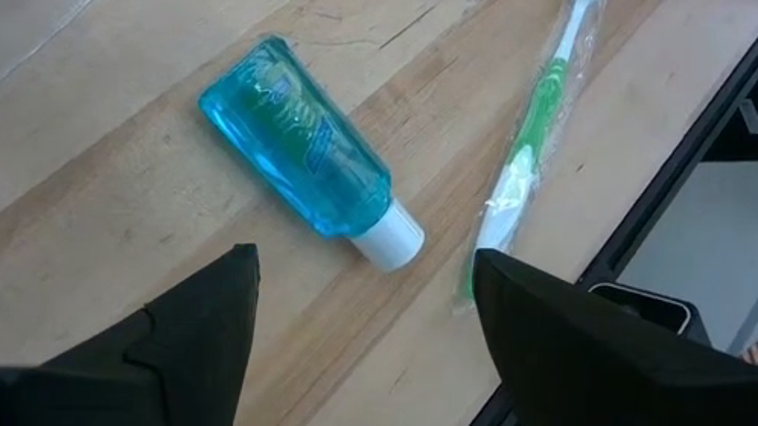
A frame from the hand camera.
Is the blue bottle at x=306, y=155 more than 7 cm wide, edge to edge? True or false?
False

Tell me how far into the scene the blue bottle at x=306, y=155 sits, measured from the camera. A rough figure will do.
Roughly 16 cm

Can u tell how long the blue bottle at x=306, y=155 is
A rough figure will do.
Roughly 9 cm

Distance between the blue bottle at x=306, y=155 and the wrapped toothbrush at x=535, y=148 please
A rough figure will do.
Roughly 11 cm

